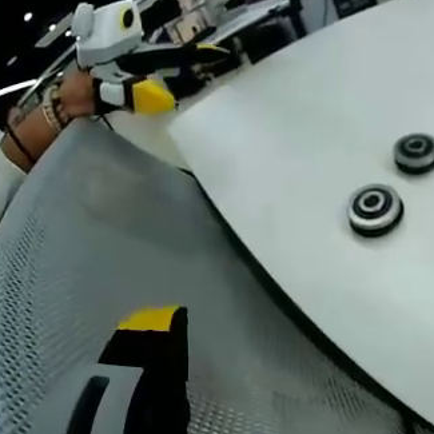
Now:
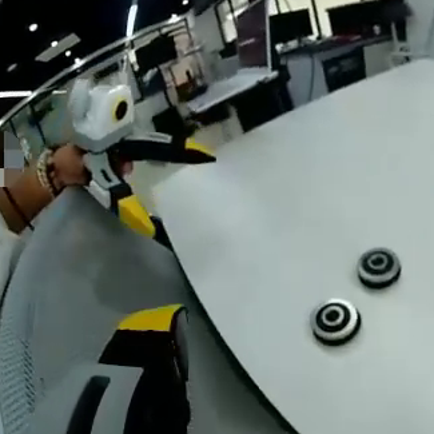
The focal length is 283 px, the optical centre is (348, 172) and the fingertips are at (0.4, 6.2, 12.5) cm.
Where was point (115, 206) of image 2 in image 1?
[129, 96]
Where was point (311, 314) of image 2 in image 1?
[348, 200]
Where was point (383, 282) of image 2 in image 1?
[423, 167]
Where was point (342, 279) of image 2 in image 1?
[377, 169]
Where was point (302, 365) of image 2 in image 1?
[338, 264]
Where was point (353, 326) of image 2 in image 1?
[395, 214]
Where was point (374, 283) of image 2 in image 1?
[413, 168]
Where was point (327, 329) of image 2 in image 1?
[365, 216]
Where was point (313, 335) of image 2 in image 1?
[349, 225]
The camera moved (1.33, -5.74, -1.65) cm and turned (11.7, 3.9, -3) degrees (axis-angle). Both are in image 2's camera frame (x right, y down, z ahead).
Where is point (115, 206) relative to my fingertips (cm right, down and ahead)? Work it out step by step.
Same point in image 1: (129, 96)
Lens distortion: too large to triangulate
Estimated depth ≈ 20.3 cm
Right of the camera ≈ -22.4 cm
Down from the camera ≈ 3.2 cm
Offset = (right, down, depth) - fingertips = (-22.4, 3.2, 20.3) - (0.4, 6.2, 12.5) = (-22.8, -3.0, 7.8) cm
Between the fingers? no
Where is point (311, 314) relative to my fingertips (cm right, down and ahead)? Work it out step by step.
Same point in image 1: (348, 200)
Lens distortion: too large to triangulate
Estimated depth ≈ 22.8 cm
Right of the camera ≈ -3.2 cm
Down from the camera ≈ 12.6 cm
Offset = (right, down, depth) - fingertips = (-3.2, 12.6, 22.8) - (0.4, 6.2, 12.5) = (-3.6, 6.4, 10.3) cm
Between the fingers? no
